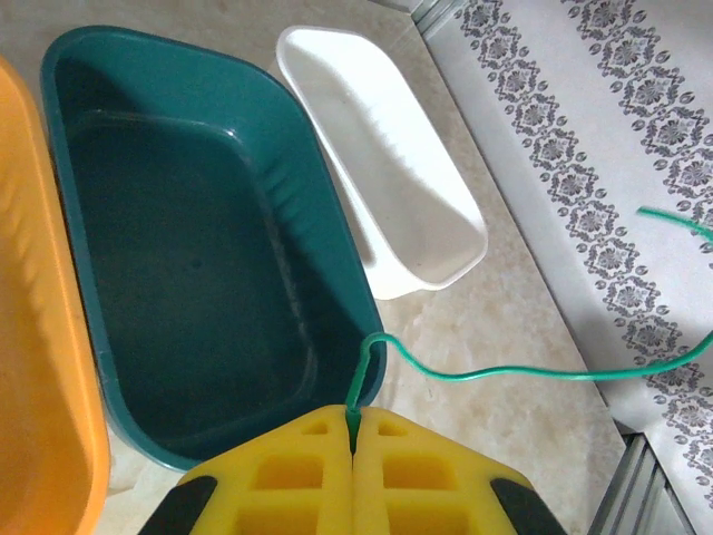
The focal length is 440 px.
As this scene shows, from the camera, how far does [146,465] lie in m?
0.229

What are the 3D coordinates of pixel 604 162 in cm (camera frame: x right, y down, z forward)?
(35.4, -15.1, 60.3)

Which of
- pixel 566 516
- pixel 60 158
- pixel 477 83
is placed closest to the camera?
pixel 60 158

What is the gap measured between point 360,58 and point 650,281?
0.487m

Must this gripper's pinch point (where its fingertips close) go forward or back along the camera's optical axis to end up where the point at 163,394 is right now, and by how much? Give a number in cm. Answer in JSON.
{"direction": "forward", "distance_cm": 15.2}

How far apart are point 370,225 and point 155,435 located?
0.191 meters

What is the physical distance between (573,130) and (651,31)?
13.9cm

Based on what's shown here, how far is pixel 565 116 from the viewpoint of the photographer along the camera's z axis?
625 mm

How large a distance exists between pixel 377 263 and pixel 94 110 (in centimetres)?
21.8

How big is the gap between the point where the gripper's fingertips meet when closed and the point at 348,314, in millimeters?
202

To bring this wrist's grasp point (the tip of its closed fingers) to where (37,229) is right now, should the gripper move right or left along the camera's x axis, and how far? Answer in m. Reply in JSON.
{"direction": "left", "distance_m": 0.137}

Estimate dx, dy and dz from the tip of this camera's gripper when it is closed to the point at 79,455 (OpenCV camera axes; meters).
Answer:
(-0.107, 0.039, 0.078)

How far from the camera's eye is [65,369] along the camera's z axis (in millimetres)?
179

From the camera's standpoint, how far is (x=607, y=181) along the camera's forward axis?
60.5cm

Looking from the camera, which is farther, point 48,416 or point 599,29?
point 599,29

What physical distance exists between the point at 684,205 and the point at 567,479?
37.3 cm

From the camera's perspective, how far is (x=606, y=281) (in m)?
0.630

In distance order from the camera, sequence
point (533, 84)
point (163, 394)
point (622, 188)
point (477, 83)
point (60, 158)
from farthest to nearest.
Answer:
point (477, 83), point (533, 84), point (622, 188), point (163, 394), point (60, 158)

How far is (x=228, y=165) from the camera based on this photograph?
0.335m

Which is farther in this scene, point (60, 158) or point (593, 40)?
point (593, 40)

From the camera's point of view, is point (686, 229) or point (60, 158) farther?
point (686, 229)

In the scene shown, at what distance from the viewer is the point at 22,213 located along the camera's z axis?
7.88 inches

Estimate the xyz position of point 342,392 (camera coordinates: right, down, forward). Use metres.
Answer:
(-0.004, 0.077, 0.276)

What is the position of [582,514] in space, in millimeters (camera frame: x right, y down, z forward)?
(249, 259, 462)

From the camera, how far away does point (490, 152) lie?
709 mm

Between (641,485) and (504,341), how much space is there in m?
0.303

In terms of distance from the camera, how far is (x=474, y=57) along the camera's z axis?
69.7 centimetres
